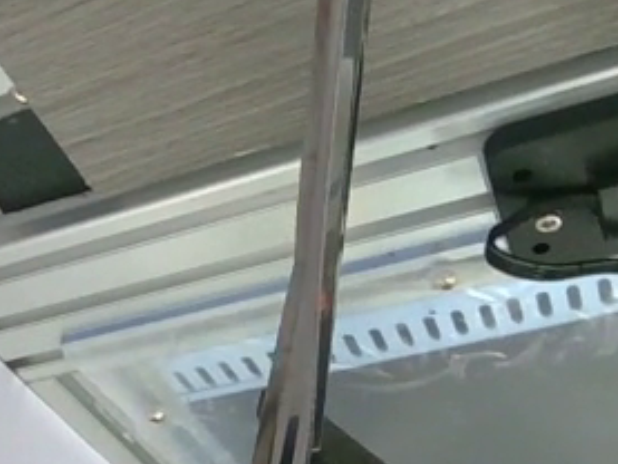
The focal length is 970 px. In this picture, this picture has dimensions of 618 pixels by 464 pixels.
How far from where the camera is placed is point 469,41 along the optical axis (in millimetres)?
301

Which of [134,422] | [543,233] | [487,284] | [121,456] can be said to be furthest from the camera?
[121,456]

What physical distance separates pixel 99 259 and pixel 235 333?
0.071m

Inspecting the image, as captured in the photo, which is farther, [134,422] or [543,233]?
[134,422]

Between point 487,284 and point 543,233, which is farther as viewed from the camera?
point 487,284

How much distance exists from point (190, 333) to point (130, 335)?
2.6 centimetres

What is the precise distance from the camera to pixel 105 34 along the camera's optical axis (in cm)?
28.6

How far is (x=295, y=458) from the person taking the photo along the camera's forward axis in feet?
0.365

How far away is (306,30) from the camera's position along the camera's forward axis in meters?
0.293

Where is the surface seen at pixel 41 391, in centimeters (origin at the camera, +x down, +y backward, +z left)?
(7.5, -43.8, 12.6)

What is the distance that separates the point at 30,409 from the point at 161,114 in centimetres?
18.8

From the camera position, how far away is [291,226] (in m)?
0.359

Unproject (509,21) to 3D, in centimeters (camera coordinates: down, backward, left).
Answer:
(-6.0, -29.7, -5.6)

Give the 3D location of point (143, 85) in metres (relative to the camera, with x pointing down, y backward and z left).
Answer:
(-0.046, -0.303, 0.052)

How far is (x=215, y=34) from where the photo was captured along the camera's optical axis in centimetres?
29.0

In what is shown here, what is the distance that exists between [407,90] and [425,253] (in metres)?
0.078

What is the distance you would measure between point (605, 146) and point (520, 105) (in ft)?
0.109

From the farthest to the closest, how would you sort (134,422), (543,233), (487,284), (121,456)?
(121,456), (134,422), (487,284), (543,233)

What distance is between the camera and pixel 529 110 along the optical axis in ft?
1.057

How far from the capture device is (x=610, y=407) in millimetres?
465

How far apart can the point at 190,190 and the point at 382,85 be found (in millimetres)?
77

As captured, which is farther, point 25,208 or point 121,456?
point 121,456

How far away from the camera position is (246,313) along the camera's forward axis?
15.53 inches
